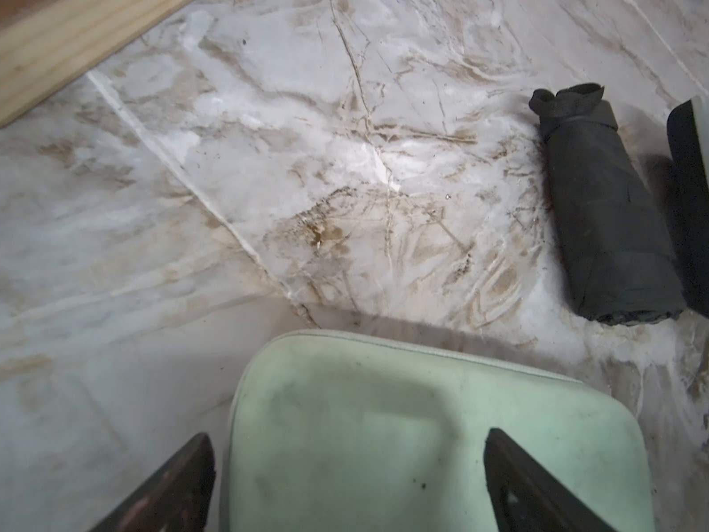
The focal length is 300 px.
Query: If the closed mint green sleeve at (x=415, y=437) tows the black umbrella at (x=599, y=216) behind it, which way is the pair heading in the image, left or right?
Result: left
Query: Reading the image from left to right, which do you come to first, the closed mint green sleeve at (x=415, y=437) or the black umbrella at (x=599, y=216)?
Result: the closed mint green sleeve
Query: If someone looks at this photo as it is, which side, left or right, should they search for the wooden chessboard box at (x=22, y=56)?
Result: left
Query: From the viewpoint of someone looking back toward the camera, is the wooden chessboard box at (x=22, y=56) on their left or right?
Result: right
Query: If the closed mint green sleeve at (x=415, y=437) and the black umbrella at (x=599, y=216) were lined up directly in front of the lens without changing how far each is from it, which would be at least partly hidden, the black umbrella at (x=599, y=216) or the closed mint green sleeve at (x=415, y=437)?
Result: the black umbrella
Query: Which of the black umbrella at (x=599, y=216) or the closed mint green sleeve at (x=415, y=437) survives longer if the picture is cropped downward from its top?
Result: the closed mint green sleeve
